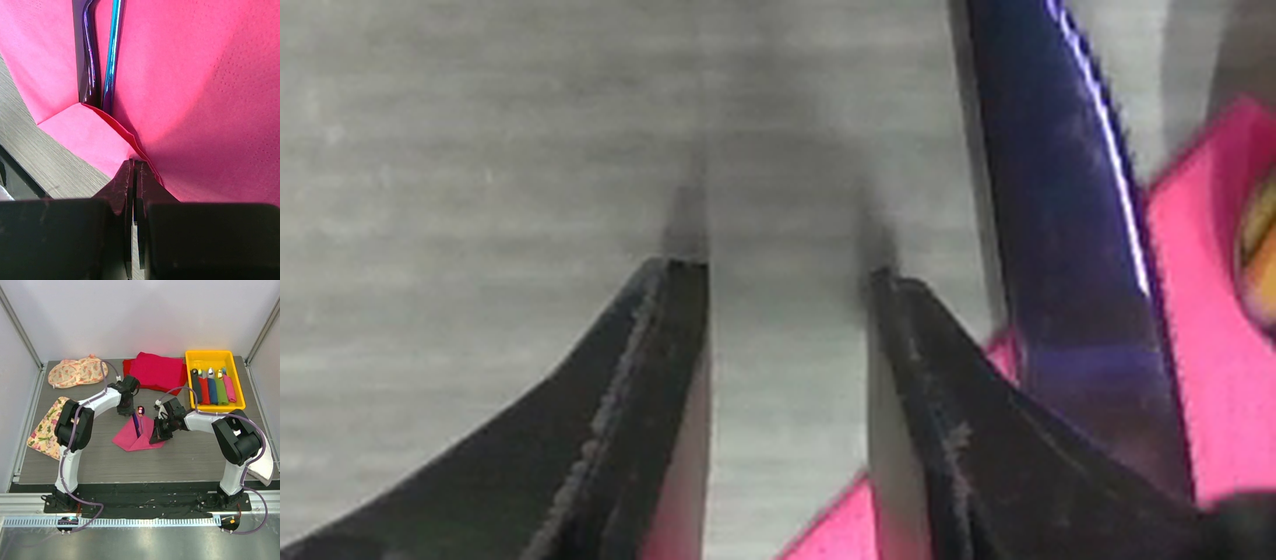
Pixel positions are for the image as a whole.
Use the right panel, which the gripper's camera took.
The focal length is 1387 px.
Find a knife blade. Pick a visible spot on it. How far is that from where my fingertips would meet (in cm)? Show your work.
Where the fingertips would meet: at (783, 303), depth ≈ 14.9 cm
Knife blade: at (1059, 216), depth ≈ 14.9 cm
Forward = object depth - fingertip depth = 14.9 - 14.9 = 0.0 cm
Right of the fingertips ≈ 3.0 cm
Down from the fingertips ≈ -0.9 cm
Distance = √(forward² + right² + down²) = √(0.0² + 3.0² + (-0.9)²) = 3.1 cm
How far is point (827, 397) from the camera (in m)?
0.160
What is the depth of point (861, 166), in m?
0.147
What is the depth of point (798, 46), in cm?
14.1
